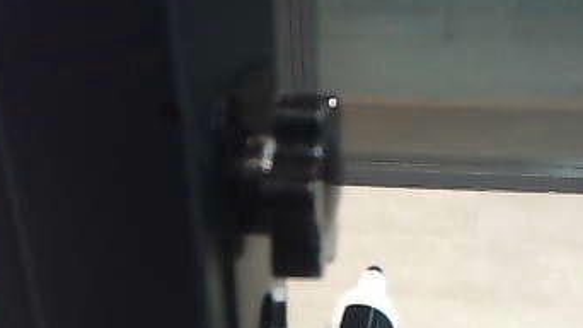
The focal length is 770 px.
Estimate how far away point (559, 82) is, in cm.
212.9
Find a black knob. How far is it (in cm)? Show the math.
Position in the image: (294, 161)
Edges: (293, 94), (293, 275)
Span in pixels = 275 - 94 = 181 px
True span ≈ 2.2 cm
Distance from the camera = focal length * true span / span in pixels = 770 * 2.2 / 181 = 9.4 cm
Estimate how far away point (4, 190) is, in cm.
8.5
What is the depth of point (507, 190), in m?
2.259
